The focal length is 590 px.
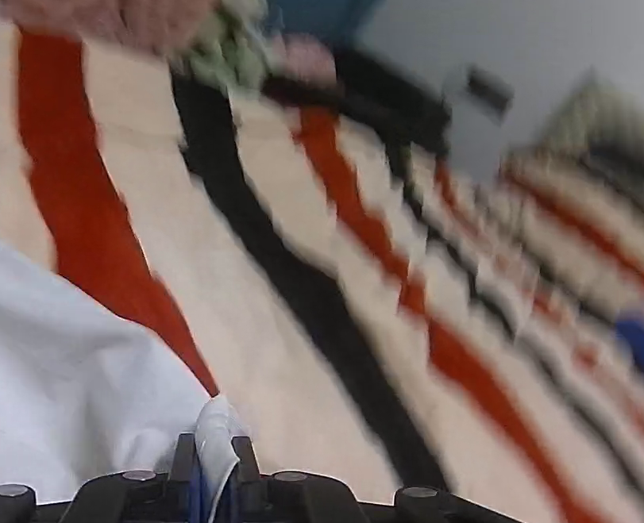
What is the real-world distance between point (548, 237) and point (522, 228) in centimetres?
6.2

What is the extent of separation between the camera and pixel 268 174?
2.143 ft

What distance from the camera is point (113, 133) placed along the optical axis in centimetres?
51.5

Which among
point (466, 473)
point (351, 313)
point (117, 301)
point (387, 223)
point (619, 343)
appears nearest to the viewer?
point (117, 301)

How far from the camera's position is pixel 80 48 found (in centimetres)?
63.2

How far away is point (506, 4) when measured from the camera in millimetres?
1730

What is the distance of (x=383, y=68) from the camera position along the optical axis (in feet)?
6.355

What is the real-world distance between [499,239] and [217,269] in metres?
0.754

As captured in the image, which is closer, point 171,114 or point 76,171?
point 76,171

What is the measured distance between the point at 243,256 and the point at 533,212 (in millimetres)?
948

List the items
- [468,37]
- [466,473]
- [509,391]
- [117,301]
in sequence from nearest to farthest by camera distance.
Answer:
[117,301], [466,473], [509,391], [468,37]

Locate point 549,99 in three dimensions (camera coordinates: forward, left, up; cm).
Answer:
(160.3, -68.2, 47.5)

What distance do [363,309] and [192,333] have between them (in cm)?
19.5

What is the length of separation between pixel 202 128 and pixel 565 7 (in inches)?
56.27

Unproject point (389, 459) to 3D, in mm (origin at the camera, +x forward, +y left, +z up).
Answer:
(349, -44, -121)

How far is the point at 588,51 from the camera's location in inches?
59.61

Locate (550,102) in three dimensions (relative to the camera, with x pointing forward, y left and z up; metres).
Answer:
(1.601, -0.683, 0.465)

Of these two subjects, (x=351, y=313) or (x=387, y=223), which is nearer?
(x=351, y=313)

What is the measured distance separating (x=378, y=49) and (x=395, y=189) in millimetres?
1435

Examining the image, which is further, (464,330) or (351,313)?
(464,330)

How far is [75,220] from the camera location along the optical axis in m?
0.356

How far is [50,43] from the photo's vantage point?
59.8cm

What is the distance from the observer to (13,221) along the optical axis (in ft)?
1.013
